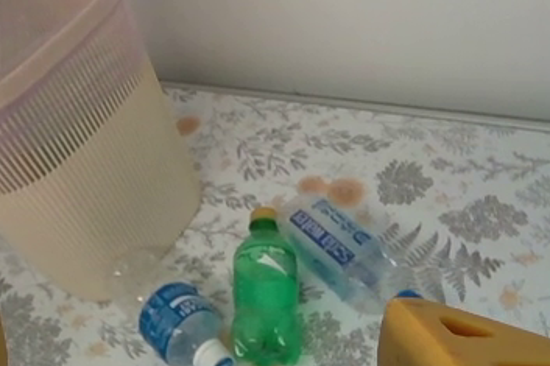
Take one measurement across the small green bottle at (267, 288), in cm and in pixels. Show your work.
Real size ≈ 5.8 cm
Endpoints: (234, 288), (298, 288)
Size in pixels = 298 − 234 = 64 px
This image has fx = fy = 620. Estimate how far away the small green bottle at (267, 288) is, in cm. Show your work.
Depth = focal length × real size ÷ size in pixels = 620 × 5.8 ÷ 64 = 56.2 cm
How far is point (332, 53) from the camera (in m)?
0.79
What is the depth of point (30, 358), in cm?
64.8
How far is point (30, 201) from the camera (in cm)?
55.8
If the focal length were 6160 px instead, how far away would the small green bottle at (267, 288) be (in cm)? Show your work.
Depth = focal length × real size ÷ size in pixels = 6160 × 5.8 ÷ 64 = 558.2 cm
